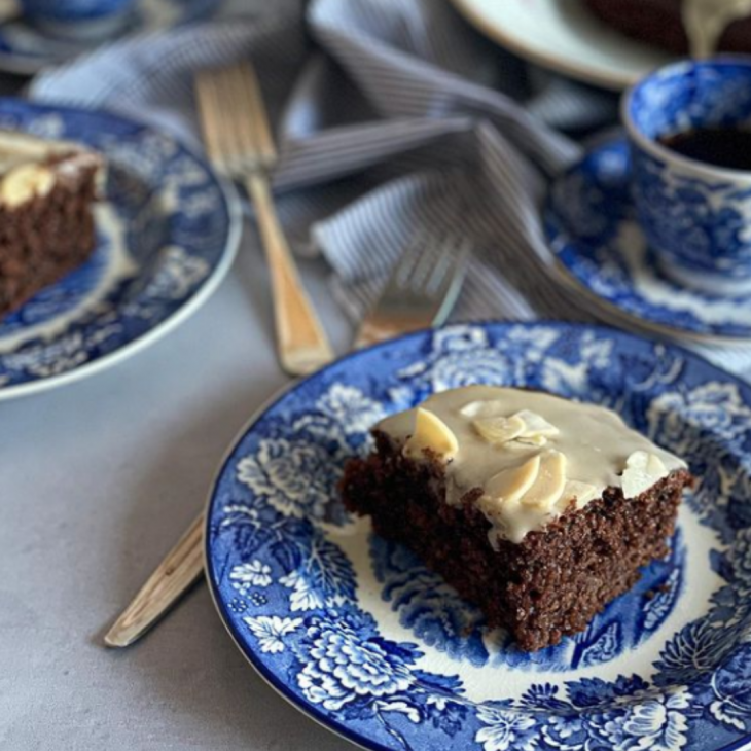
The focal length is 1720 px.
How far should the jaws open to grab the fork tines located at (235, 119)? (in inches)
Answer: 1.0 inches
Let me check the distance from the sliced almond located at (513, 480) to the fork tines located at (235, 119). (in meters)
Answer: 0.264 meters
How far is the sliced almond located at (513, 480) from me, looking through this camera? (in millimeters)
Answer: 423 millimeters
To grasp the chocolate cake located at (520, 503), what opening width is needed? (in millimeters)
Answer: 60 millimeters
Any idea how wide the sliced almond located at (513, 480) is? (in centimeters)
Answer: 0.7 centimeters
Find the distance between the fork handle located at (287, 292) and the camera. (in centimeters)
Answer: 55.6 centimeters
